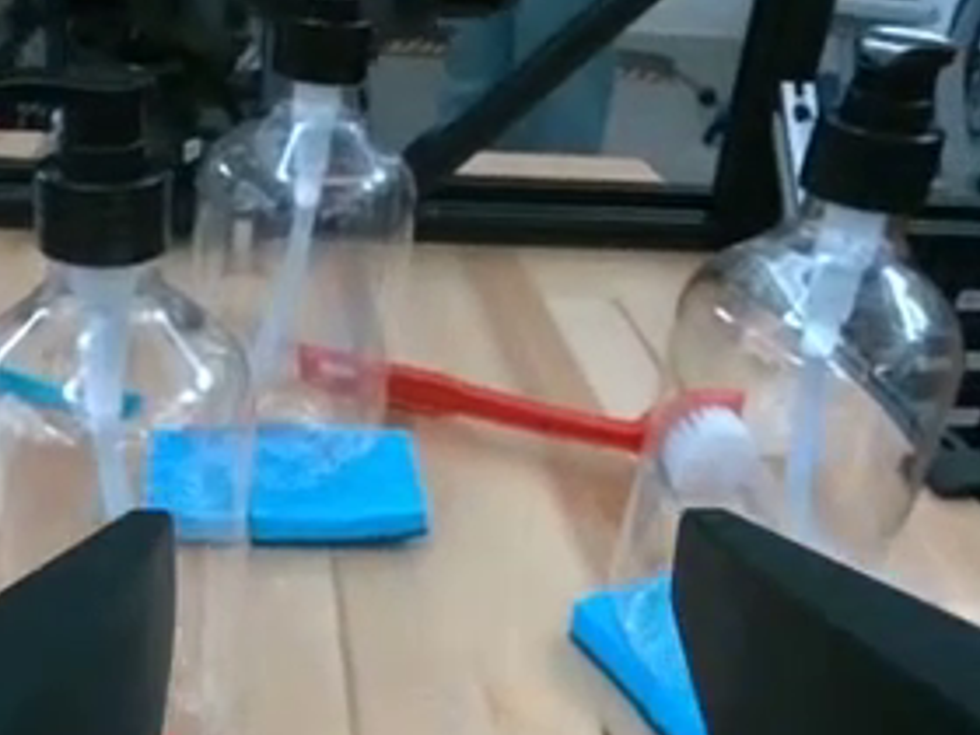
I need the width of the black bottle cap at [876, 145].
Approx. 0.026 m
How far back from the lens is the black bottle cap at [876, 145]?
Approx. 0.263 m
